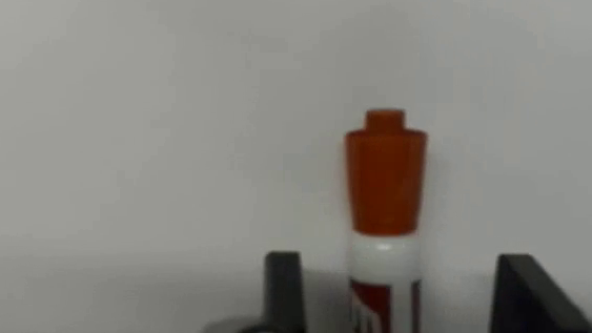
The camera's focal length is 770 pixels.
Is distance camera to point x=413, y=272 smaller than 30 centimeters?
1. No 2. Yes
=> 2
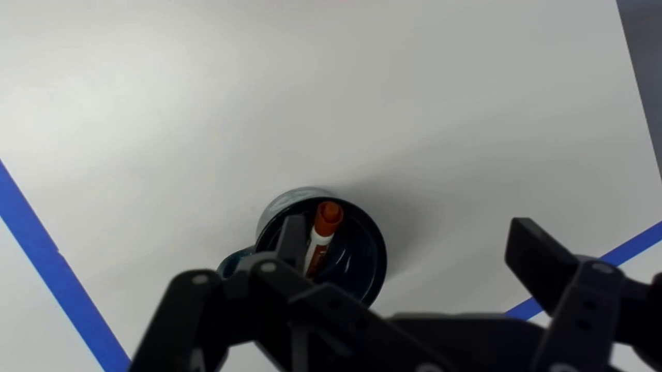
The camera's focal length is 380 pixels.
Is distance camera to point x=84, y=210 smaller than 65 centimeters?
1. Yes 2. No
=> 1
